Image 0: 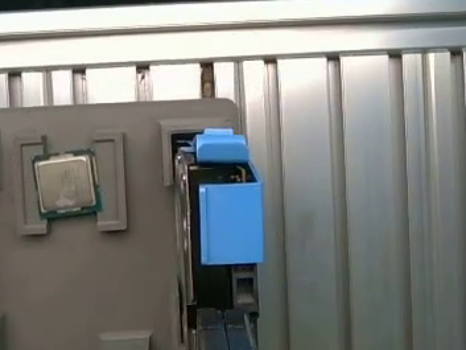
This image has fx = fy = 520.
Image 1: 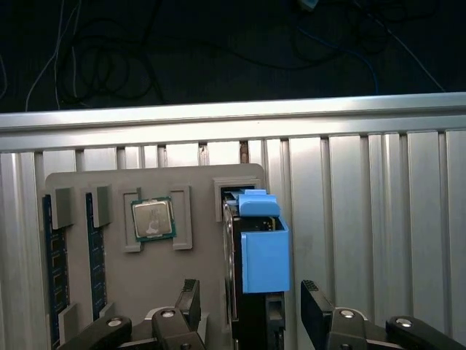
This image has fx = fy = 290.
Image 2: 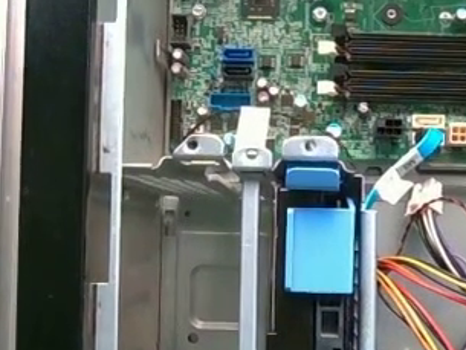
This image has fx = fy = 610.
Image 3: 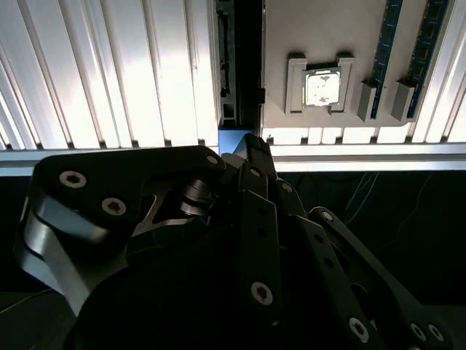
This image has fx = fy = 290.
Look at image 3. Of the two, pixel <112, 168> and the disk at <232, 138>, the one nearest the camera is pixel <112, 168>.
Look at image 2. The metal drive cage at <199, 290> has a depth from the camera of 34 centimeters.
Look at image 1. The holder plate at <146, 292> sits 27 centimeters from the camera.
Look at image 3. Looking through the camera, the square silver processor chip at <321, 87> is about 28 centimeters away.
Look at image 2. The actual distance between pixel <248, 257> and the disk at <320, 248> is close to 2 centimeters.
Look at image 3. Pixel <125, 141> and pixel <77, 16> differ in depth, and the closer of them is pixel <77, 16>.
